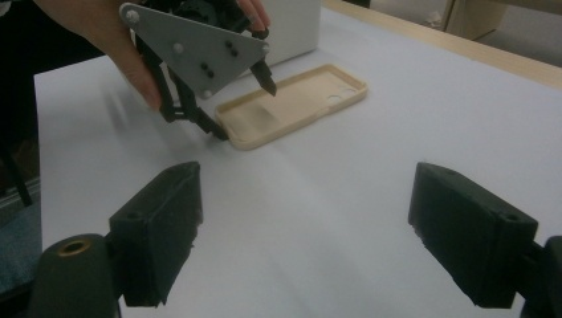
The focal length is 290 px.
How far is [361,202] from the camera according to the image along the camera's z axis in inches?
9.17

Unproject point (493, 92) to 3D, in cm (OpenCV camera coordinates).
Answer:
(23.8, -7.5, 31.9)

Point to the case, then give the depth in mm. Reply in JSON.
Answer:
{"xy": [298, 102], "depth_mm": 333}

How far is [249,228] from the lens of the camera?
0.225 m

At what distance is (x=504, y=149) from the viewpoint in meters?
0.258

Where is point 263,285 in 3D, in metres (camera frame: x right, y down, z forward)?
(-0.012, 0.085, 0.193)

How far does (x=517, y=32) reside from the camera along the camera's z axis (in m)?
1.859

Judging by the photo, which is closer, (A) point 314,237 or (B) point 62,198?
(A) point 314,237

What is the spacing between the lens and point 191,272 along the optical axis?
0.203 m

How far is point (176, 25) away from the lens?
17.2 cm

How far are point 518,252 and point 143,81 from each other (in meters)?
0.242

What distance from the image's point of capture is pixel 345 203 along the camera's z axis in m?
0.233

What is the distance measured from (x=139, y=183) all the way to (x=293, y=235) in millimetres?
153

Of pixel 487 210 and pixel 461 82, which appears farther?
pixel 461 82

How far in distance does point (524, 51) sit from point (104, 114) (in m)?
2.208

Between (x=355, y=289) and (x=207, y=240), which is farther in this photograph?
(x=207, y=240)

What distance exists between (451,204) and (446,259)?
1.7 cm

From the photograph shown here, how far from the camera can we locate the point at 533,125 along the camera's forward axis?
0.276m
